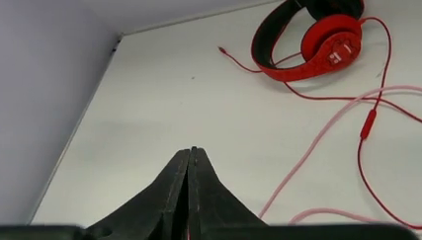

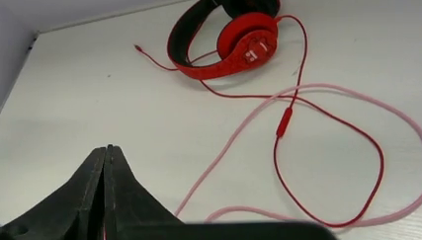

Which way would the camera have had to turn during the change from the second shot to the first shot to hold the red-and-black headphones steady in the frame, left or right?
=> Right.
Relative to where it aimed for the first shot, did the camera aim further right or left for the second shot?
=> Right.
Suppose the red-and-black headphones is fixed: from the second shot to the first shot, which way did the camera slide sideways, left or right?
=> Left.
